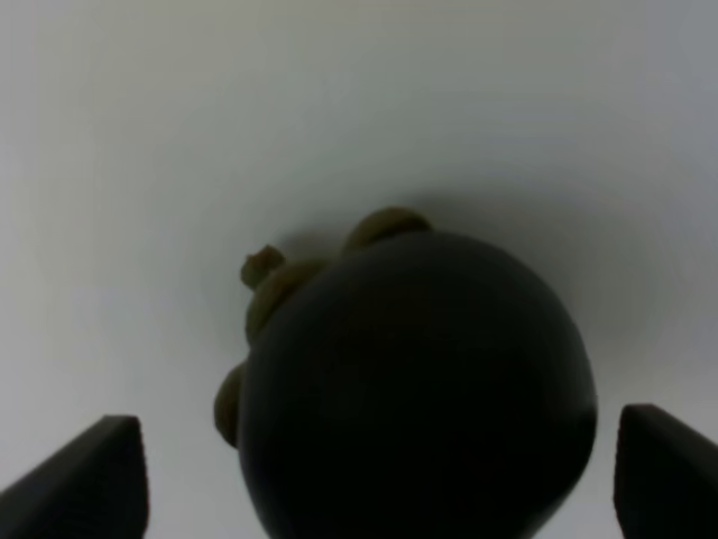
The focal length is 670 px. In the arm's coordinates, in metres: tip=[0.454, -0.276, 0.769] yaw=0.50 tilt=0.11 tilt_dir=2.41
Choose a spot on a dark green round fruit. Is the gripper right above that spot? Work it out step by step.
Dark green round fruit: at (415, 383)
Where the gripper would land: (385, 447)
Gap right in the image ≈ 0.005 m
Gap up in the image ≈ 0.015 m
Image right, in the arm's axes = (cos(yaw), sin(yaw)) = (cos(0.50), sin(0.50)) = (0.878, 0.479)
Image up, in the arm's axes = (-sin(yaw), cos(yaw)) = (-0.479, 0.878)
Move = gap right × image right + gap up × image up = 0.005 × (0.878, 0.479) + 0.015 × (-0.479, 0.878) = (-0.003, 0.016) m
New position = tip + move = (0.454, -0.276) + (-0.003, 0.016) = (0.451, -0.260) m
Length of the move = √((-0.003)² + 0.016²) = 0.016 m
Lined up (within 0.02 m)? 0.016 < 0.02, so yes
